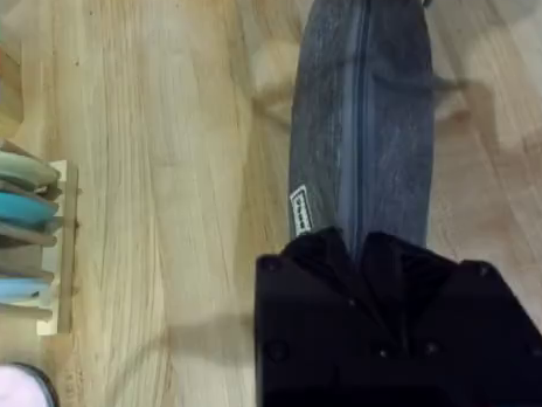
lens-to-surface at x=541, y=41 distance (meters) ... 0.305
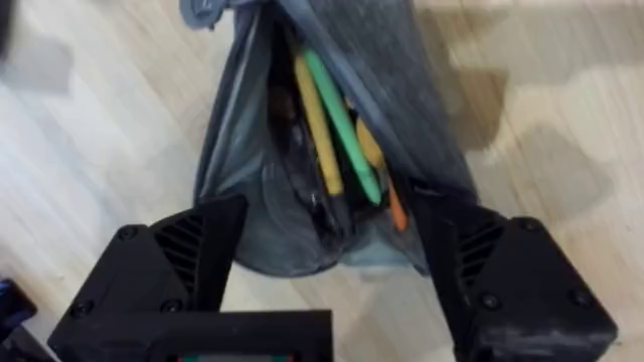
lens-to-surface at x=125, y=107 distance (meters) ... 0.276
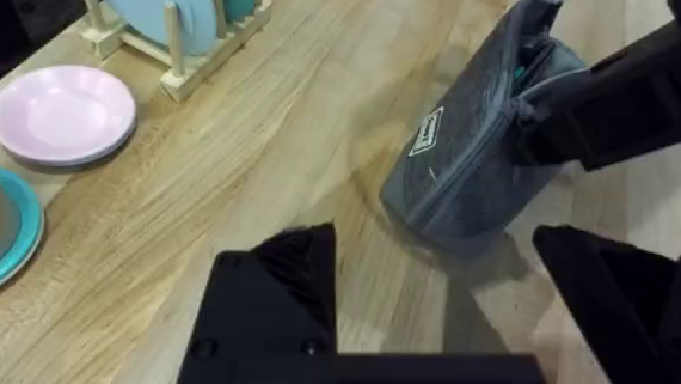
lens-to-surface at x=103, y=195 distance (meters) ... 0.264
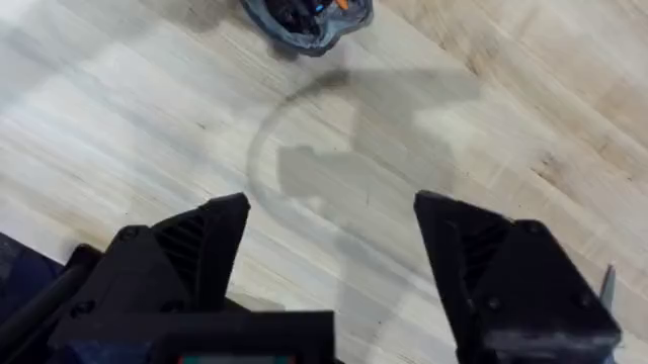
lens-to-surface at x=425, y=30 distance (meters) ... 0.382
